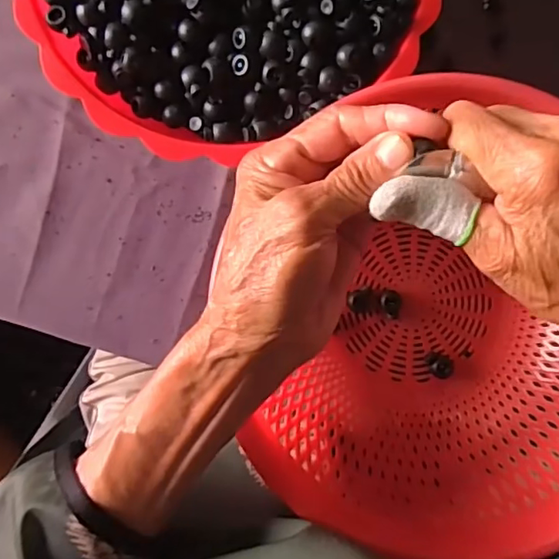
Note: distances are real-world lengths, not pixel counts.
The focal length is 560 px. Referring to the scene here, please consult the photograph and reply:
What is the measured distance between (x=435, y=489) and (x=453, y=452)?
0.102ft

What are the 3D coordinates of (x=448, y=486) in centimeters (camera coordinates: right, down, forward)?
(10.3, 12.2, 35.9)

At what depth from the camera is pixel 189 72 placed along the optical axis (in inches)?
12.24

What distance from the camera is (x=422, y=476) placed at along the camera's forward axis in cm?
36.6

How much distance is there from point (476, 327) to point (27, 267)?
0.314 m

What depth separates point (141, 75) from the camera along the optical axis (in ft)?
1.046

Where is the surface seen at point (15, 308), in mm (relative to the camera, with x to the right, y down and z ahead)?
(-179, 15, 390)

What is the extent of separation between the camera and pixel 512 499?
0.343m

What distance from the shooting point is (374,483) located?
354 mm

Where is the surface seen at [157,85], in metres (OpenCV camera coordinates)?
(-0.072, -0.118, 0.323)

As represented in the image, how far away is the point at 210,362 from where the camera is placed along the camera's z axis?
23.6 cm

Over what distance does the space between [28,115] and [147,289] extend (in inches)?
5.77

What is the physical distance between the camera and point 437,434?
15.26 inches

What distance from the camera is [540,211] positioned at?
19.1 cm

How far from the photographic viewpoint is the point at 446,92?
30.2cm
